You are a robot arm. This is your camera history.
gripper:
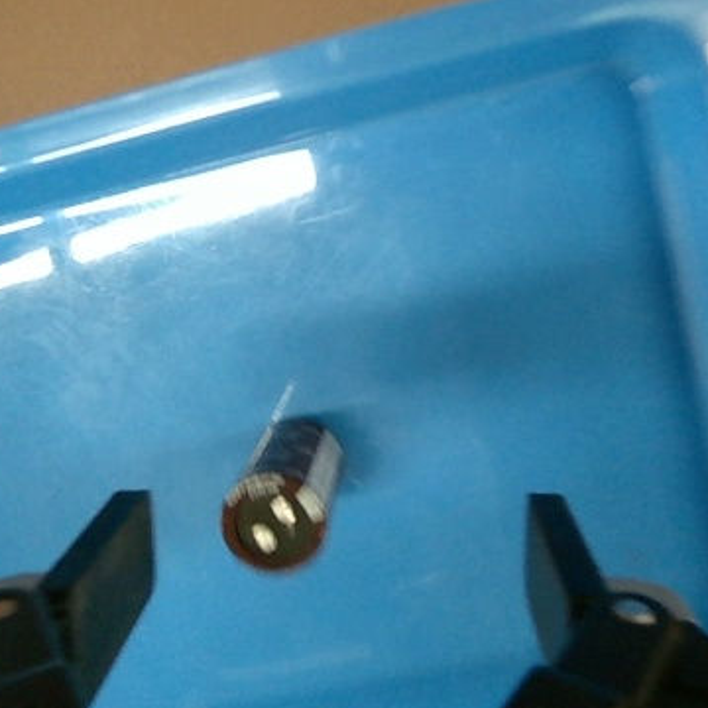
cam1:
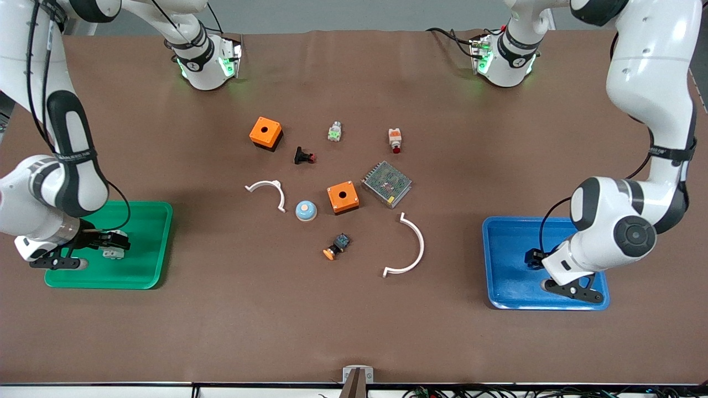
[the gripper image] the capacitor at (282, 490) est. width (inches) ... 1.1
